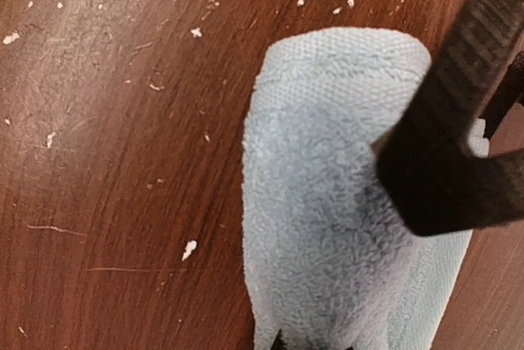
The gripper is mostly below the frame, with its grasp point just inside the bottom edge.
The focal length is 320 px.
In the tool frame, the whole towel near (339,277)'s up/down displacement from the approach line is 3.8 cm up.
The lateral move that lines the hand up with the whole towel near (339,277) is 0.5 cm to the right.
